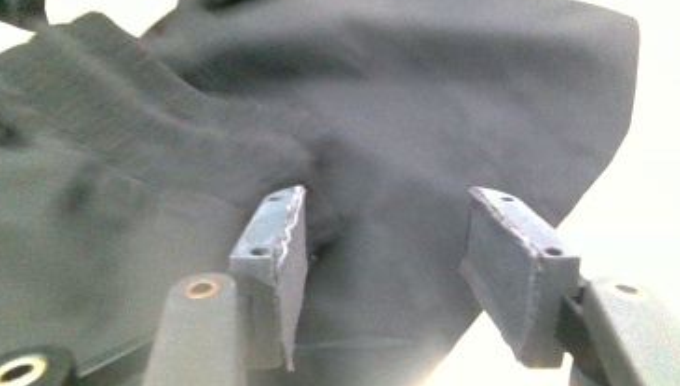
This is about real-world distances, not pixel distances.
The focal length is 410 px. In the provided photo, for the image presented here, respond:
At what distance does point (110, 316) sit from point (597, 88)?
0.271 meters

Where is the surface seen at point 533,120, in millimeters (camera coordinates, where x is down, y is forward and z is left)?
(-40, 217, -106)

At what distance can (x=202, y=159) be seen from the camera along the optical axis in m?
0.214

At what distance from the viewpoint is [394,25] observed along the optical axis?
0.245 metres

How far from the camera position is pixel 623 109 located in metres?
0.214

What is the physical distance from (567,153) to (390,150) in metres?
0.091

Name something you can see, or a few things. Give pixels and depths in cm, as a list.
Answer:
- garment (237, 157): 21.3 cm

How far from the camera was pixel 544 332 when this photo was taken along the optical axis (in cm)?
7.6

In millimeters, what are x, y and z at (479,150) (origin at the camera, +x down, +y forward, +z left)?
(-22, 209, -73)

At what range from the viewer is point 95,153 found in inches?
8.36

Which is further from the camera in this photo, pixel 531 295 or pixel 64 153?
pixel 64 153

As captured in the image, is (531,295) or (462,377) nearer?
(531,295)

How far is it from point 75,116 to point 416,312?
0.653ft

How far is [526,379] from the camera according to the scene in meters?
0.136

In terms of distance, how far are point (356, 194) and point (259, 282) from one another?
12.9cm

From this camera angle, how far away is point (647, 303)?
0.063 meters

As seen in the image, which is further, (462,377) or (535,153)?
(535,153)

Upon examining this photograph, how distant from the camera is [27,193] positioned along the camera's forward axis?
0.200 meters
